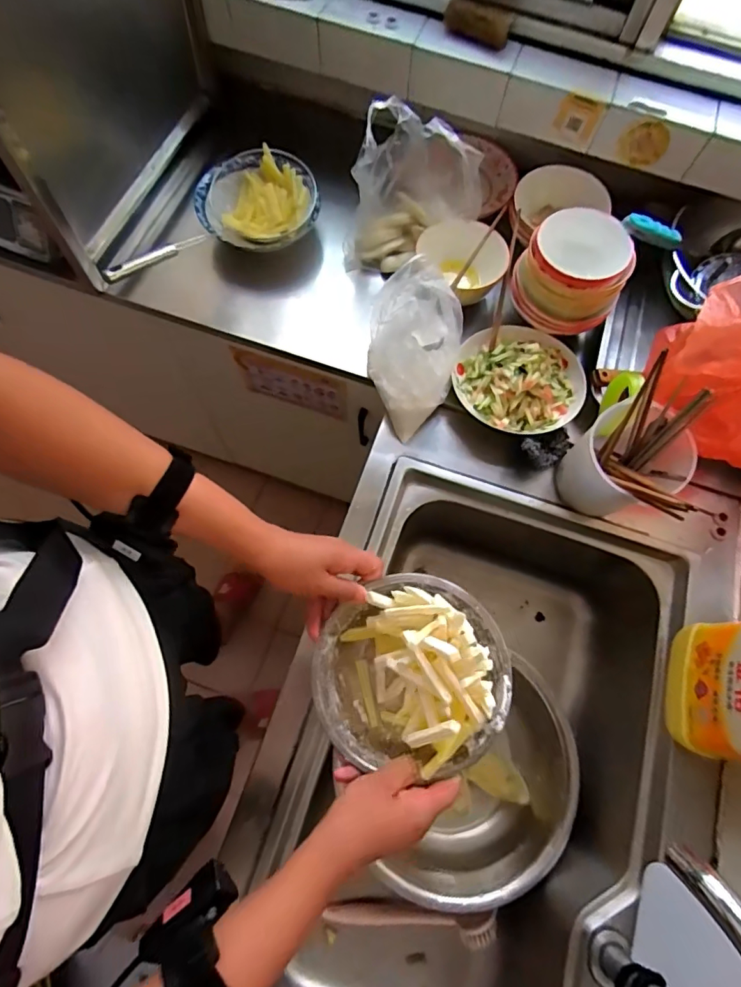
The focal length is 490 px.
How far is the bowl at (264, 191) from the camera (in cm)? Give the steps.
Edge pixels: (194, 197), (318, 197)
True size ≈ 21.0 cm
Size in pixels = 318 − 194 = 124 px
Distance from the camera = focal length × true size ÷ size in pixels = 490 × 21.0 ÷ 124 = 83.0 cm
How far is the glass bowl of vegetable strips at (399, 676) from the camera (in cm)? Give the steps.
Edge pixels: (425, 574), (425, 780)
True size ≈ 19.8 cm
Size in pixels = 780 − 574 = 206 px
Distance from the camera = focal length × true size ÷ size in pixels = 490 × 19.8 ÷ 206 = 47.1 cm
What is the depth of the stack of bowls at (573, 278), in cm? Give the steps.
Edge pixels: (574, 207), (574, 334)
True size ≈ 19.1 cm
Size in pixels = 334 − 207 = 127 px
Distance from the camera = focal length × true size ÷ size in pixels = 490 × 19.1 ÷ 127 = 73.7 cm
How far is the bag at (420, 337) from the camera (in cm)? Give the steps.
Edge pixels: (421, 255), (405, 442)
True size ≈ 26.2 cm
Size in pixels = √((421 − 405)² + (442 − 255)²) = 188 px
Distance from the camera = focal length × true size ÷ size in pixels = 490 × 26.2 ÷ 188 = 68.3 cm
